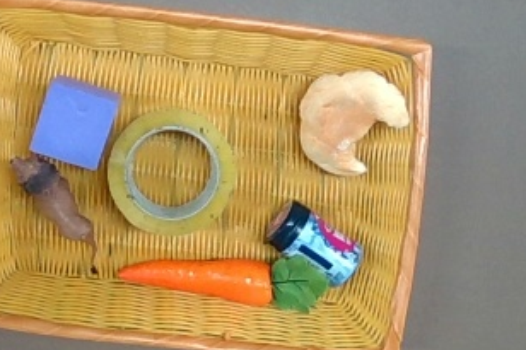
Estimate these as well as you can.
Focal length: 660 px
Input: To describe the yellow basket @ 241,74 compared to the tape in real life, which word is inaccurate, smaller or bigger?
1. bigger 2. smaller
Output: 2
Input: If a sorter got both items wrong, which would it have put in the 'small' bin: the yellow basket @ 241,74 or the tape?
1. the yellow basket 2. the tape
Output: 1
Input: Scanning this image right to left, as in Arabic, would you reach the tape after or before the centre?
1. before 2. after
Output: 2
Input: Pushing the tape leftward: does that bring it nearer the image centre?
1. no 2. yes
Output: 1
